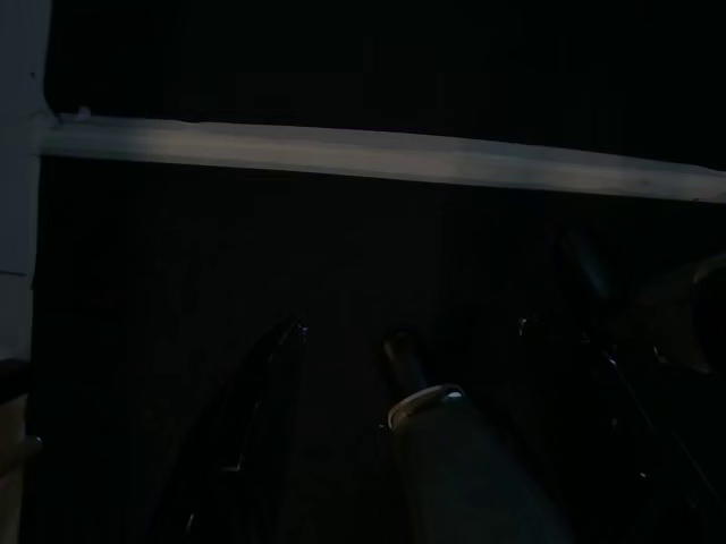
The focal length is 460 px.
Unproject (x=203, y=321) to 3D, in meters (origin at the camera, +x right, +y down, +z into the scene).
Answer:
(-0.237, 0.075, 0.664)

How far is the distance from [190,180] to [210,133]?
0.074 meters

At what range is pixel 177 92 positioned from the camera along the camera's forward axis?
66.5cm

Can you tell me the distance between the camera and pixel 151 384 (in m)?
0.676

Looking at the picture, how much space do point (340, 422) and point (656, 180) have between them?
1.858 ft

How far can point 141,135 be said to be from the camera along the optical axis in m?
0.663

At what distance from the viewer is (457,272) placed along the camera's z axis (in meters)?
0.644

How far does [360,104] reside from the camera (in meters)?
0.647

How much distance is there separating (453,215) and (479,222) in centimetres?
3.7

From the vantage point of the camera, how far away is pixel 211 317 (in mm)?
663

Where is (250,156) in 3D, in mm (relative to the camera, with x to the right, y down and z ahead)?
(-168, -159, 655)

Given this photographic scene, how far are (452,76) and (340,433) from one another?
1.732 ft

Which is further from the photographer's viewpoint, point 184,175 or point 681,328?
point 184,175

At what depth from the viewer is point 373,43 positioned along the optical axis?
2.138 feet

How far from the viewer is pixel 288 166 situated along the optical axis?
65.3 cm

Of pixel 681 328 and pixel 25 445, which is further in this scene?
pixel 25 445

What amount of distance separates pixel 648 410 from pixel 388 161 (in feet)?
1.961

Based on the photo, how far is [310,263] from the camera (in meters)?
0.652

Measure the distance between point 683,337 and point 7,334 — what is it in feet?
2.764

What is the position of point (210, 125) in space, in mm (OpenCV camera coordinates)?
(-225, -206, 658)
